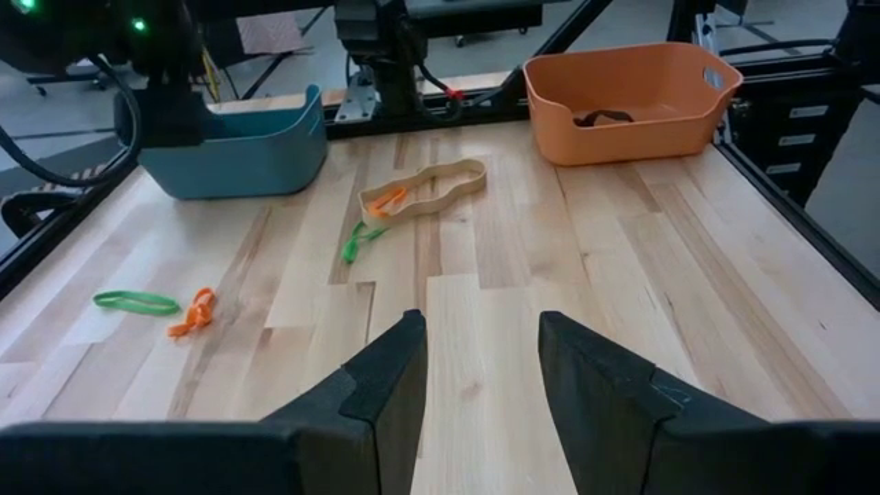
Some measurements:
Query: Imagine wiping the image blank with a sideways stroke beginning at the right border. Does the teal basket seen at (x=261, y=153) vanish ahead of the centre point?
[A] no
[B] yes
Result: A
Query: If air were blown at the orange basket seen at (x=642, y=83) from the photo's middle outward, which way would the orange basket seen at (x=642, y=83) be pushed, left or right?
[A] left
[B] right
Result: B
